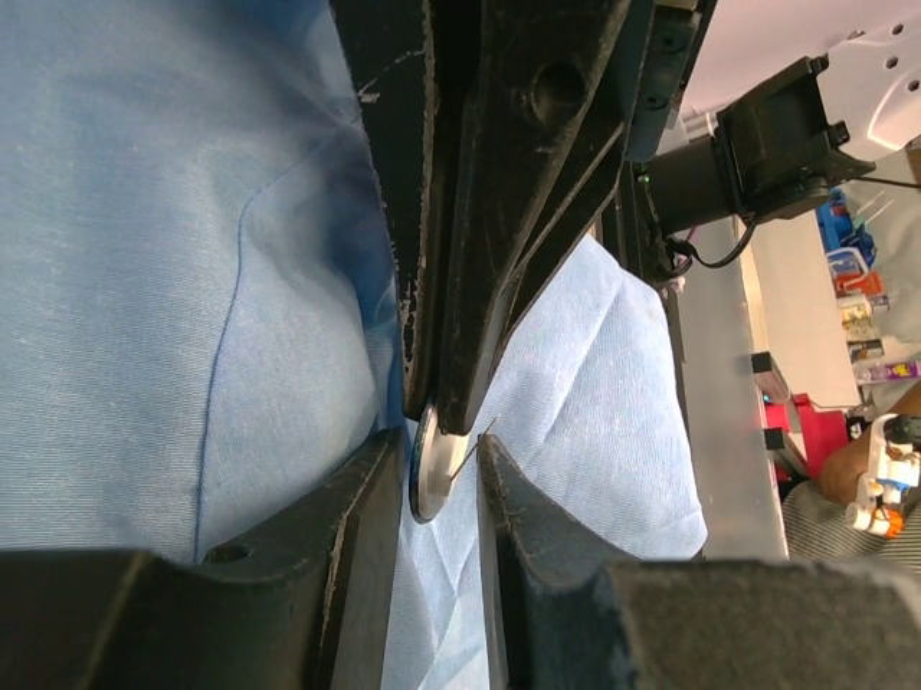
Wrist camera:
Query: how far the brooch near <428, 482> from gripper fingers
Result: Estimated at 1.5 centimetres.
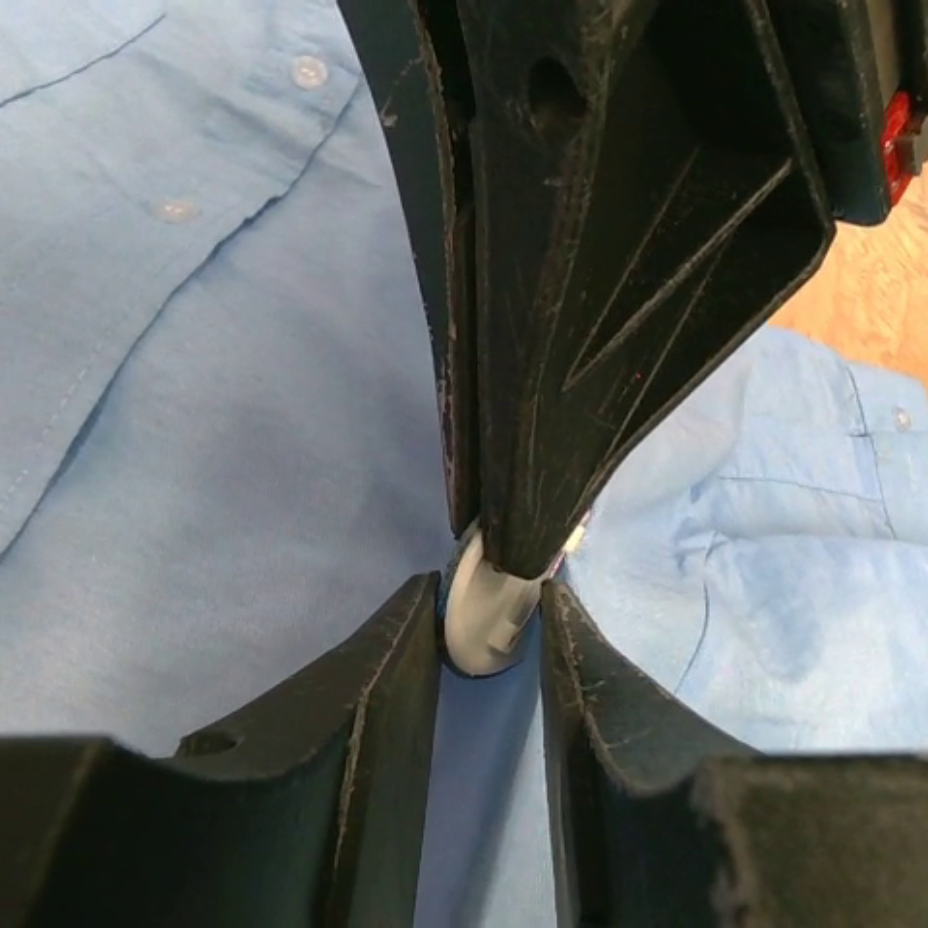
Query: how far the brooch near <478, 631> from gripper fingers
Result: Estimated at 1.1 centimetres.
